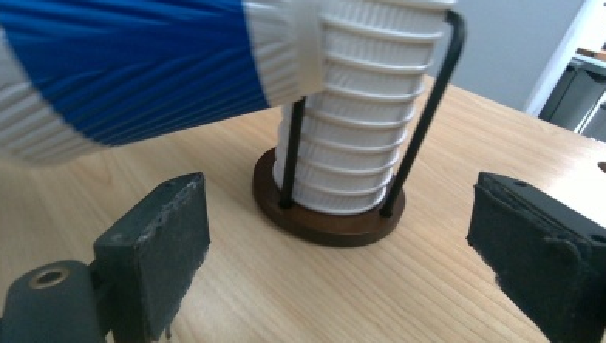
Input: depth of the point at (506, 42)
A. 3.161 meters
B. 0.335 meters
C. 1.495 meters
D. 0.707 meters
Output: C
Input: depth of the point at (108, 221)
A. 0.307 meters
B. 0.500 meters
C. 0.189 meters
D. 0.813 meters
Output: C
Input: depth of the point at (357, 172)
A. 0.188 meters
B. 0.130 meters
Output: A
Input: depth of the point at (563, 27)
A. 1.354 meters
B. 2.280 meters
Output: A
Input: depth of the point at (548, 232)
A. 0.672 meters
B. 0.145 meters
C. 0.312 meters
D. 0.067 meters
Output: D
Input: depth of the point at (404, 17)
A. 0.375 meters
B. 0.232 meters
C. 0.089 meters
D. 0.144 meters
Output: D
